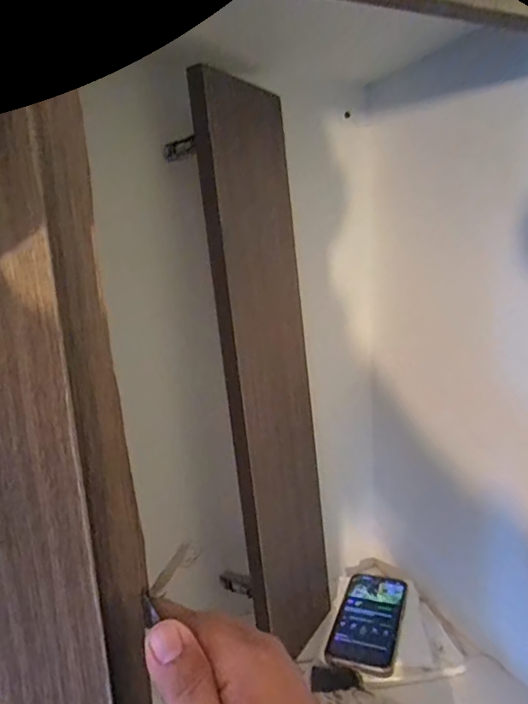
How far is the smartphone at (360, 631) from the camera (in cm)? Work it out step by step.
Edges: (380, 575), (358, 671)
Actual size across the view ~ 12.7 cm
Apparent size = sqrt((380 - 358)**2 + (671 - 575)**2) = 98 px
Focal length ~ 520 px
Distance = focal length * actual size / apparent size = 520 * 12.7 / 98 = 67.4 cm
